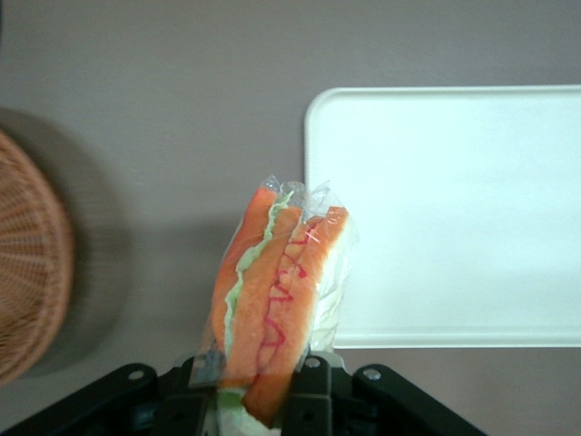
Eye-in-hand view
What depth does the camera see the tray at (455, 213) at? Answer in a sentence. The tray at (455, 213) has a depth from the camera of 36 cm.
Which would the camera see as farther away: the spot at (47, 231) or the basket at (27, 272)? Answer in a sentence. Measured from the camera, the farther of the spot at (47, 231) and the basket at (27, 272) is the basket at (27, 272).
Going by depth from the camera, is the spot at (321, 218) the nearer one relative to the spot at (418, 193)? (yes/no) yes
